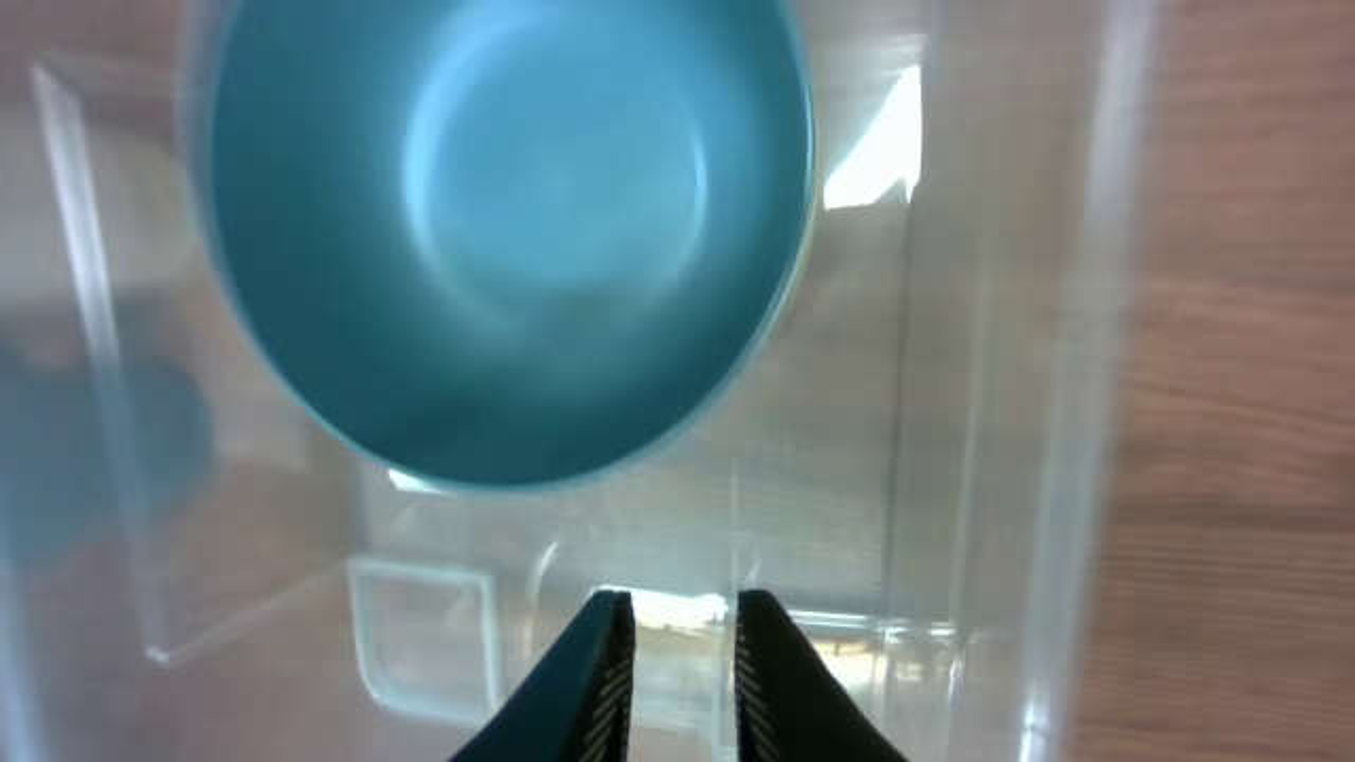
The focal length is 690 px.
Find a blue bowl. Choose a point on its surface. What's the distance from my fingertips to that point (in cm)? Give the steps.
Where the fingertips would meet: at (669, 630), depth ~ 9.5 cm
Blue bowl: at (504, 172), depth ~ 23.9 cm
Forward = object depth - fingertip depth = 23.9 - 9.5 = 14.4 cm
Right of the fingertips ~ -5.8 cm
Down from the fingertips ~ -10.7 cm
Distance = sqrt(forward**2 + right**2 + down**2) = sqrt(14.4**2 + (-5.8)**2 + (-10.7)**2) = 18.9 cm
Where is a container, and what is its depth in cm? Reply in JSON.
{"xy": [276, 604], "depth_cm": 34.5}
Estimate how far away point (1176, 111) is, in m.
0.22
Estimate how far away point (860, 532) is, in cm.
26.8
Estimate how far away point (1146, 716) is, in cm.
25.8
